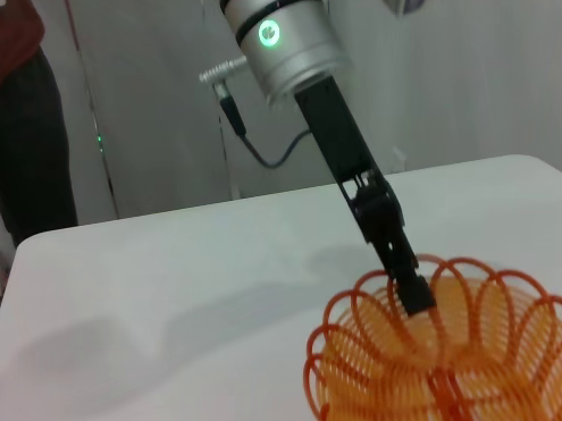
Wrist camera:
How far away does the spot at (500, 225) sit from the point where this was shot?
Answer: 697 millimeters
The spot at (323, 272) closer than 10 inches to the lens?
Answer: No
